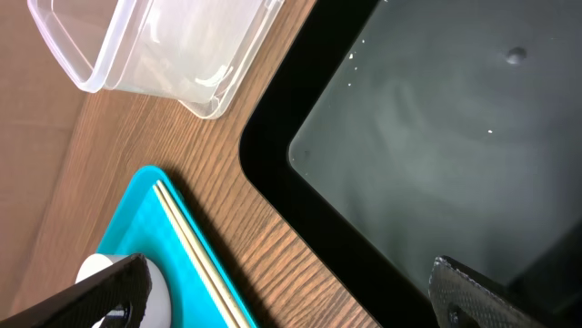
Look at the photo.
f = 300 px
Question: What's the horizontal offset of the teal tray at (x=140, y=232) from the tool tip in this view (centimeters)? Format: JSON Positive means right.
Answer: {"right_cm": -16.8}

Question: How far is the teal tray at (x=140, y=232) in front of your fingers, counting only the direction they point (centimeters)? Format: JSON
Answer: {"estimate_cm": 19.6}

